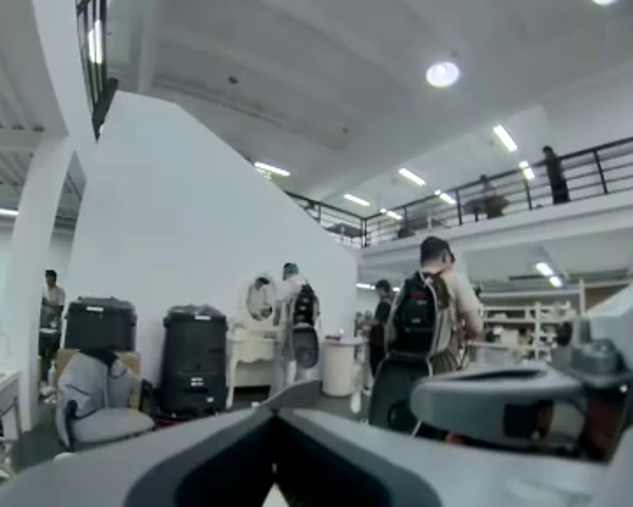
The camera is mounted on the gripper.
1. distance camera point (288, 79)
Roughly 571 cm
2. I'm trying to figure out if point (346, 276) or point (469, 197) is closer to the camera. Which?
Point (346, 276)
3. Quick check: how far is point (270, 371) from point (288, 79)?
Roughly 617 cm
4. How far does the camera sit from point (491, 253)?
Roughly 504 cm
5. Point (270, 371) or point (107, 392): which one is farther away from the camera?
Point (270, 371)
